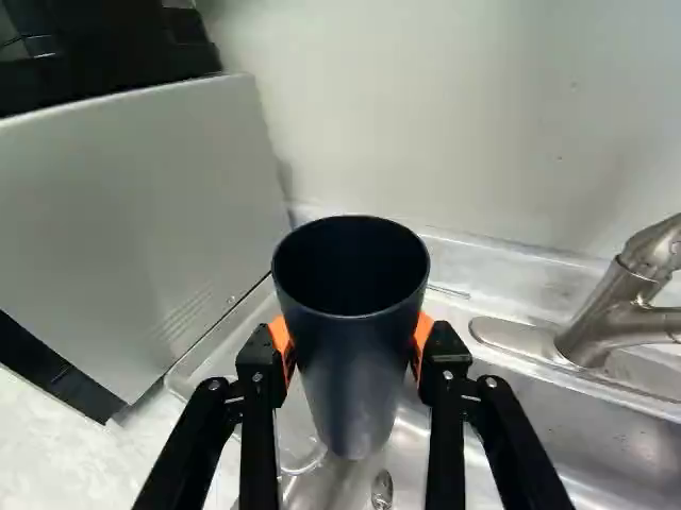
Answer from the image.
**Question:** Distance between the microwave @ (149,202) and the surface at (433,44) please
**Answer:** 14.5 inches.

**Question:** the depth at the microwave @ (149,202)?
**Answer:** 10.5 inches.

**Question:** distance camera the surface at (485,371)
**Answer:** 14.3 inches.

